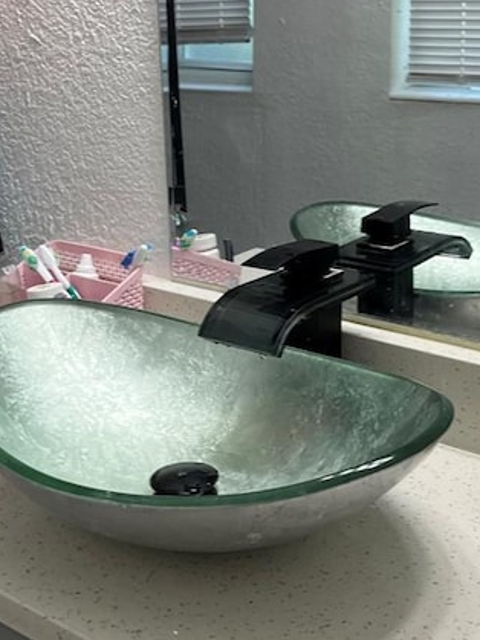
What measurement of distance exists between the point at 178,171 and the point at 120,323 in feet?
0.84

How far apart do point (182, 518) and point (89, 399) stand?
42 centimetres

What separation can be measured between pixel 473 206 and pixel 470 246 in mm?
45

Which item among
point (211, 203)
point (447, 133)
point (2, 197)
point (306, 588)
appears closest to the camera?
point (306, 588)

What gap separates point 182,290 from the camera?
1345 millimetres

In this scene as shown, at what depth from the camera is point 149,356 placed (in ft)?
3.90

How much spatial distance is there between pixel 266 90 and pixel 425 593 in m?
0.65

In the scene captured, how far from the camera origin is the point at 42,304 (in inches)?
48.3

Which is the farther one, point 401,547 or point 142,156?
point 142,156

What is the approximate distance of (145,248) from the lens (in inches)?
54.9

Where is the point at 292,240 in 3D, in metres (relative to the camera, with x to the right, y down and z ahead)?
(0.07, -0.10, 1.23)

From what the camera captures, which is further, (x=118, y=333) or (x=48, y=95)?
(x=48, y=95)

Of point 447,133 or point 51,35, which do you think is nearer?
point 447,133

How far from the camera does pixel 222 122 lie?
1284 mm

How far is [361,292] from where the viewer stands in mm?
1126

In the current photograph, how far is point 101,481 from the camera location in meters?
1.04

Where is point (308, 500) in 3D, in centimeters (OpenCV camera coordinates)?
(5, 14, 76)

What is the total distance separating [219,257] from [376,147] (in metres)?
0.30

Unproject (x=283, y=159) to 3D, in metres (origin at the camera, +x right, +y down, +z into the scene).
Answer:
(0.05, -0.20, 1.24)

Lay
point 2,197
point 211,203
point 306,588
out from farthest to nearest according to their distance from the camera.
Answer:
point 2,197 > point 211,203 > point 306,588

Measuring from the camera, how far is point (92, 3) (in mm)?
1369

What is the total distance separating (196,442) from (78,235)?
500mm

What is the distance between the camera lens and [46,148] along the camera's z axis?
4.90 ft
